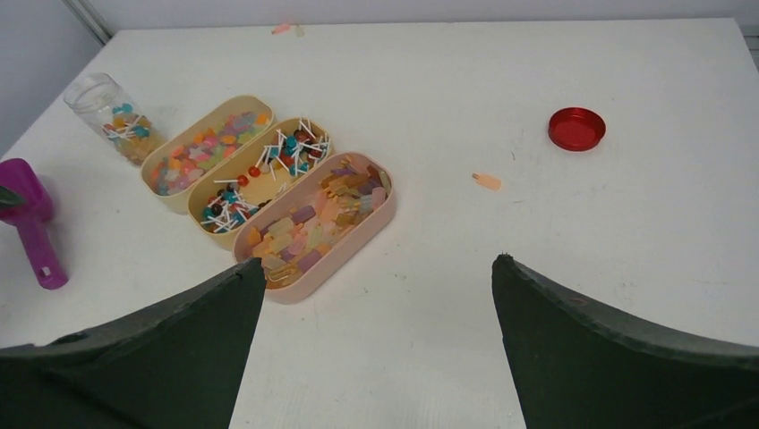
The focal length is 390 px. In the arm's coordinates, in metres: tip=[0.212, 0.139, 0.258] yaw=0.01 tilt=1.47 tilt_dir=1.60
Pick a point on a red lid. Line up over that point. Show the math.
Red lid: pixel (575, 124)
Where the gripper would land: (423, 383)
Gap right in the image ≈ 0.210 m
Gap up in the image ≈ 0.299 m
Image right, in the arm's axes = (cos(yaw), sin(yaw)) = (cos(0.01), sin(0.01)) = (1.000, 0.010)
Image up, in the arm's axes = (-sin(yaw), cos(yaw)) = (-0.010, 1.000)
Move = gap right · image right + gap up · image up = 0.210 · (1.000, 0.010) + 0.299 · (-0.010, 1.000) = (0.207, 0.301) m
Goal = tip + move = (0.212, 0.139) + (0.207, 0.301) = (0.419, 0.440) m
Distance to move = √(0.207² + 0.301²) = 0.365 m
Lined up already (within 0.02 m)? 0.365 ≥ 0.02, so no
